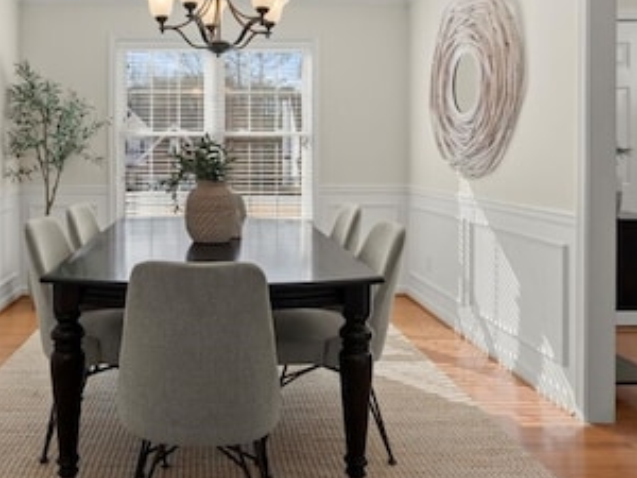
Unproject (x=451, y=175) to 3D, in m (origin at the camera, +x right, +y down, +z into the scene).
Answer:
(0.88, -0.44, 5.10)

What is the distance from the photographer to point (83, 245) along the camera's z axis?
3252 millimetres

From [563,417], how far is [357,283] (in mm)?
1641

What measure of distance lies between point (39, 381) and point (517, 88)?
115 inches

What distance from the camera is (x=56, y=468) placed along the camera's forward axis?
272 cm

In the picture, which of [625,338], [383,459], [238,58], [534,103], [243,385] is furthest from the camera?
[238,58]

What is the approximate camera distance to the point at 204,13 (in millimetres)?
3368

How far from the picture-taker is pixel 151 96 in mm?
5862

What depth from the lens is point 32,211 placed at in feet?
18.6

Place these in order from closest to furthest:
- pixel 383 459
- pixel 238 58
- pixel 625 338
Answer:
pixel 383 459, pixel 625 338, pixel 238 58

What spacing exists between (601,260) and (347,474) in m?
1.53

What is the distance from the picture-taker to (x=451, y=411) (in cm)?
352

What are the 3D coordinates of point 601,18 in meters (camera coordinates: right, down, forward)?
(1.22, -0.97, 3.29)

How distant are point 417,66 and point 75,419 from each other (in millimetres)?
4242

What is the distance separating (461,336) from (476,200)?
90cm

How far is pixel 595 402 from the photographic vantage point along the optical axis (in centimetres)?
348

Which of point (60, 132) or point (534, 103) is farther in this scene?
point (60, 132)

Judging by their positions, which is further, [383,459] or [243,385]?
[383,459]

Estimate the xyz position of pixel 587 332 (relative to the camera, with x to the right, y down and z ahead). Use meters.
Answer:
(1.15, 0.39, 3.45)

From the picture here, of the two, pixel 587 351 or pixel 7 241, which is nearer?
pixel 587 351

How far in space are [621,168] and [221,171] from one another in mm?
3083

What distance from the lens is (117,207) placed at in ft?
19.3

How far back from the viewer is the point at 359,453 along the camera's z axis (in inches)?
100
